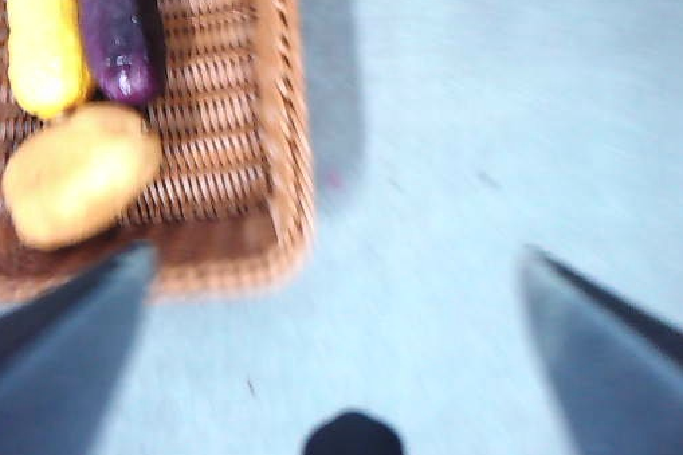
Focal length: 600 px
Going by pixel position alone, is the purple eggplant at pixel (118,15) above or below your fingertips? The purple eggplant at pixel (118,15) appears above the fingertips in the frame.
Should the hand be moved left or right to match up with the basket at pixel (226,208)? The side of the gripper that the basket is on is the left.
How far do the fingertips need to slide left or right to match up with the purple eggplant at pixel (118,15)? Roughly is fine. To line the gripper up with the purple eggplant, it needs to move 12 centimetres left.
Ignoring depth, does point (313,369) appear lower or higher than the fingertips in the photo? Point (313,369) is lower in the photo.
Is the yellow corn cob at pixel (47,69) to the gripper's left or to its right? Horizontally, the yellow corn cob is offset from the gripper to the left.
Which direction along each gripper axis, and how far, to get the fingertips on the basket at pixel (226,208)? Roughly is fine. The hand-frame displacement from the fingertips to the basket at pixel (226,208) is 7 centimetres left, 9 centimetres down and 20 centimetres forward.
